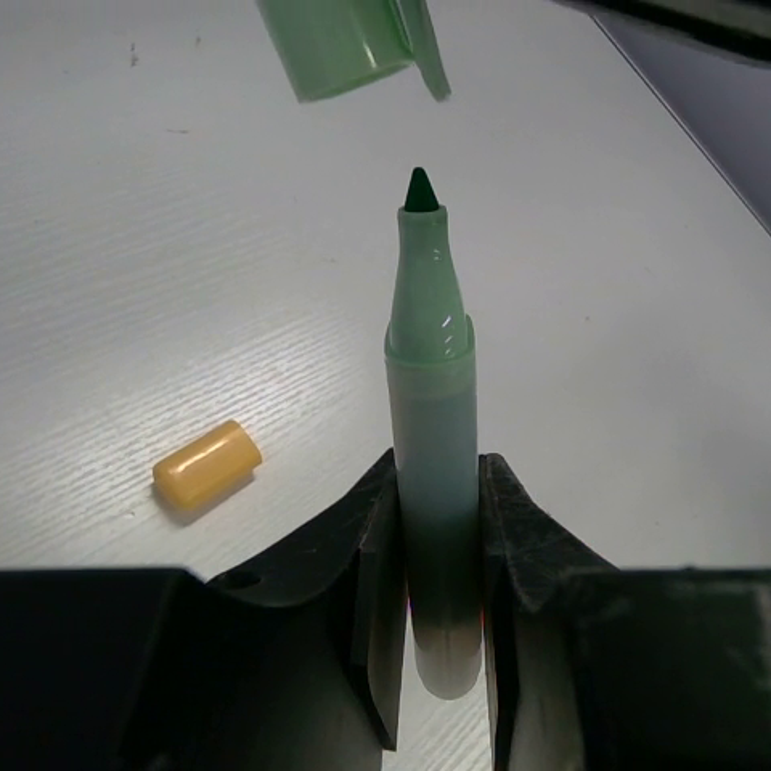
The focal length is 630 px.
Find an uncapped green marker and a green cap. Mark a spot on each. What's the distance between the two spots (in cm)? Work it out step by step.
Uncapped green marker: at (431, 402), depth ~ 10.3 cm
Green cap: at (354, 40), depth ~ 7.1 cm
Gap in the image plane ~ 4.2 cm
Depth gap = 10.3 - 7.1 = 3.2 cm
Total distance = sqrt(gap in the image plane**2 + depth gap**2) = sqrt(4.2**2 + 3.2**2) = 5.3 cm
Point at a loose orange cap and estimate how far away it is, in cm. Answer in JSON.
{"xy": [206, 465], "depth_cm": 26.1}
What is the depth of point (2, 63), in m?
0.312
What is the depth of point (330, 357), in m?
0.327
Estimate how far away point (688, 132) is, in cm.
62.3
